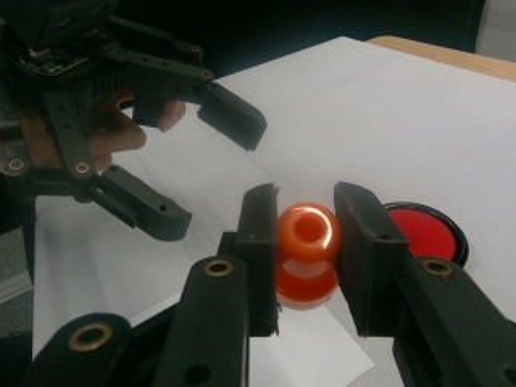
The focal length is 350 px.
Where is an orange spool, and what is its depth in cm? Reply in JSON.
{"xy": [310, 231], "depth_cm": 9.4}
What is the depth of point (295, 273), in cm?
9.5
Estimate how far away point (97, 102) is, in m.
0.197
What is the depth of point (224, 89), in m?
0.193
